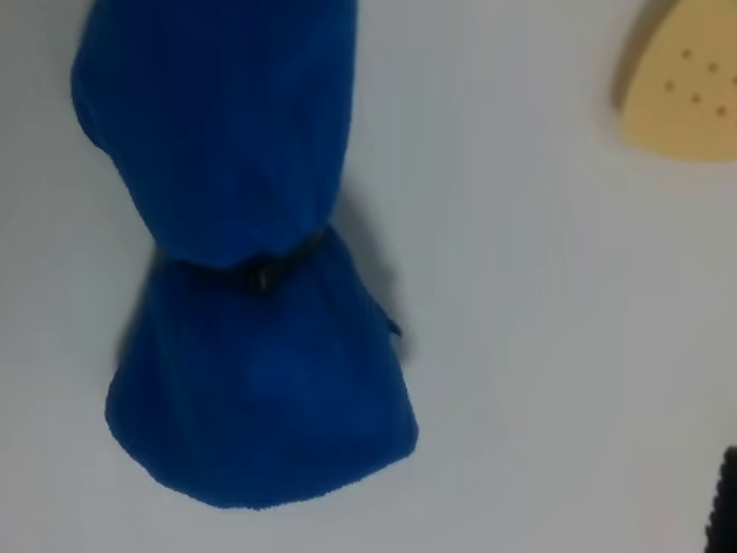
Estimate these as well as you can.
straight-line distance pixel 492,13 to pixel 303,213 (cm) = 7.8
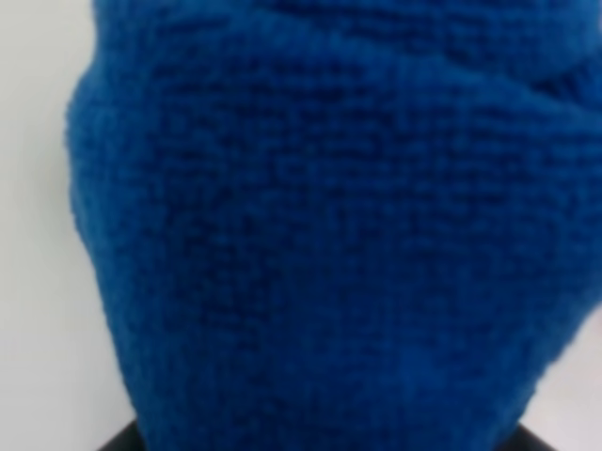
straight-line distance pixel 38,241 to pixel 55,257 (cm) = 0.7
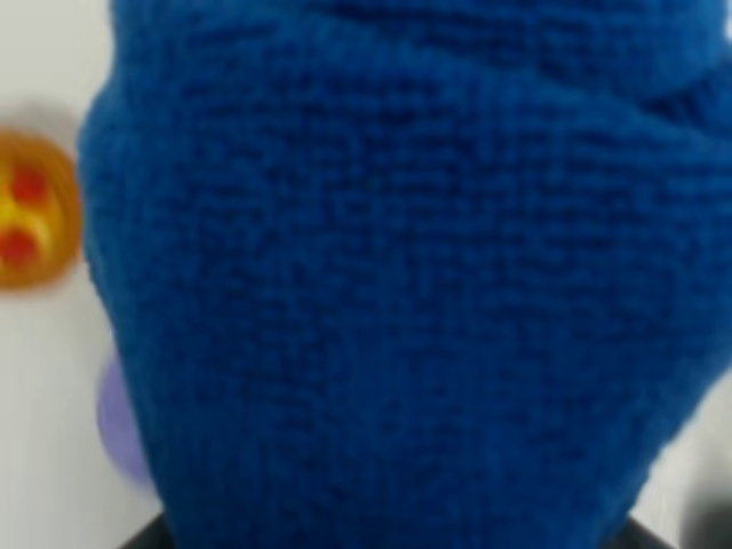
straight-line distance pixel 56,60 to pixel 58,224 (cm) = 8.3
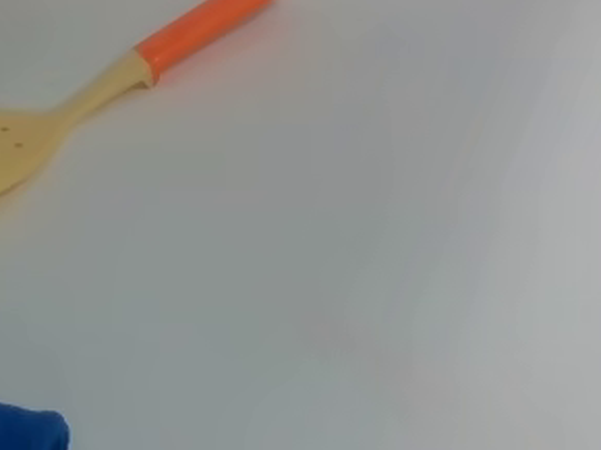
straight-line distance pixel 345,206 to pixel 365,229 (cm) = 1.3
